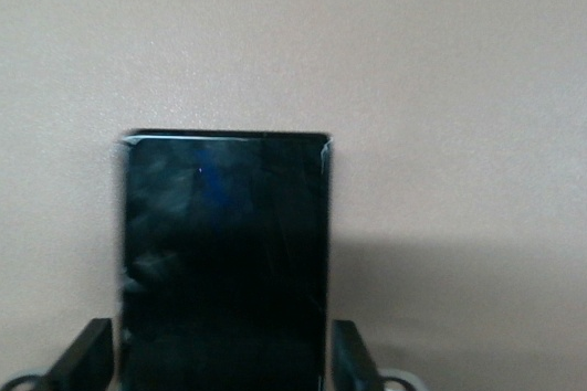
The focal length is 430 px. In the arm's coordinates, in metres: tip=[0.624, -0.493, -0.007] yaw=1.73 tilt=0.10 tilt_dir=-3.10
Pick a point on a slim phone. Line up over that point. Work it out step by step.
Slim phone: at (226, 279)
Where the gripper would land: (223, 334)
Error right in the image ≈ 0.002 m
Error up in the image ≈ 0.026 m
Image right, in the arm's axes = (cos(yaw), sin(yaw)) = (cos(1.73), sin(1.73)) = (-0.159, 0.987)
Image up, in the arm's axes = (-sin(yaw), cos(yaw)) = (-0.987, -0.159)
Move = error right × image right + error up × image up = 0.002 × (-0.159, 0.987) + 0.026 × (-0.987, -0.159) = (-0.026, -0.002) m
Target = tip + move = (0.624, -0.493) + (-0.026, -0.002) = (0.598, -0.495) m
Length of the move = √((-0.026)² + (-0.002)²) = 0.026 m
Already lined up (within 0.02 m)? 0.026 ≥ 0.02, so no
